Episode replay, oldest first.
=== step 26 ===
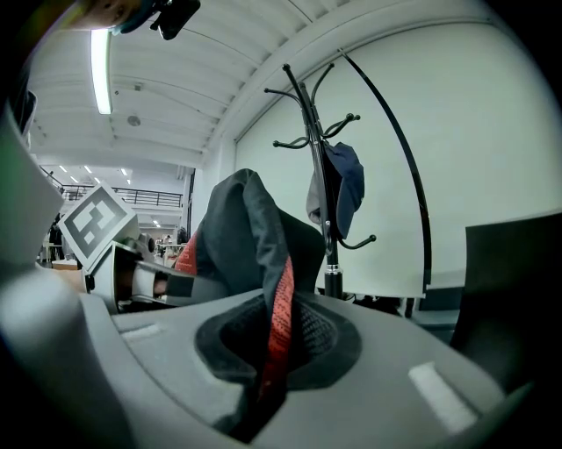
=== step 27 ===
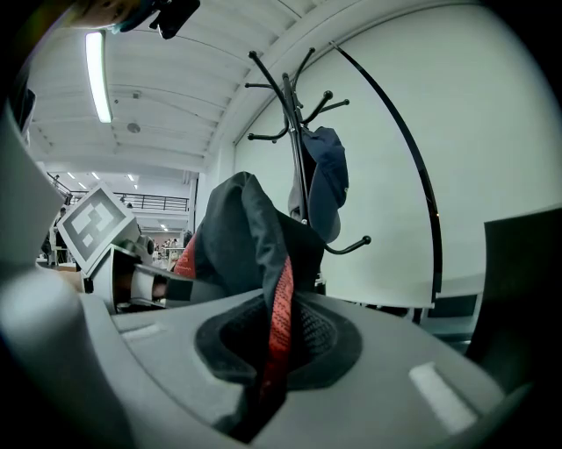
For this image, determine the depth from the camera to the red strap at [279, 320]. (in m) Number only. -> 0.076
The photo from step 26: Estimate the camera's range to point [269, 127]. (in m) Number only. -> 1.222
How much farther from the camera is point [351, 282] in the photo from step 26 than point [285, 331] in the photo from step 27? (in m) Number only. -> 0.546
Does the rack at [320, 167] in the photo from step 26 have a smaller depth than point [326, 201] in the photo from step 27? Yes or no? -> No
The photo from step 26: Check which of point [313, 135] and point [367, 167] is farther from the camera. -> point [367, 167]
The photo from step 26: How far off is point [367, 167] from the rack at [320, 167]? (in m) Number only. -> 0.434
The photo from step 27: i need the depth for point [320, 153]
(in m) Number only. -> 0.215
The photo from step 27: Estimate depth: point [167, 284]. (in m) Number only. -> 0.085
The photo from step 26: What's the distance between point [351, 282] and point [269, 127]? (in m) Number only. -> 1.550
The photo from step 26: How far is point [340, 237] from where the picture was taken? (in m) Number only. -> 0.320
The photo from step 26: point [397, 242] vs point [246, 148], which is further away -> point [246, 148]
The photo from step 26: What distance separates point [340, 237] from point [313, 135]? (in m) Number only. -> 0.313
